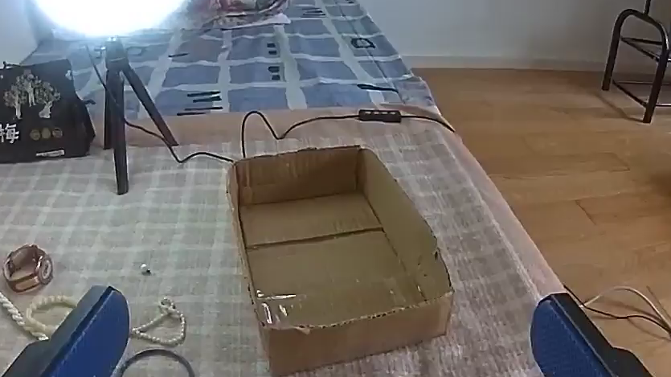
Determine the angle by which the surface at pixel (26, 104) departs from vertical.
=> 12°
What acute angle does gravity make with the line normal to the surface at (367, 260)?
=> 1°
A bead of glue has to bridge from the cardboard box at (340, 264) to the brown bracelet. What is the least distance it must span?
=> 21.2 centimetres
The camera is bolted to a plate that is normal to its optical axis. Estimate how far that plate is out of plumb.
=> 33°
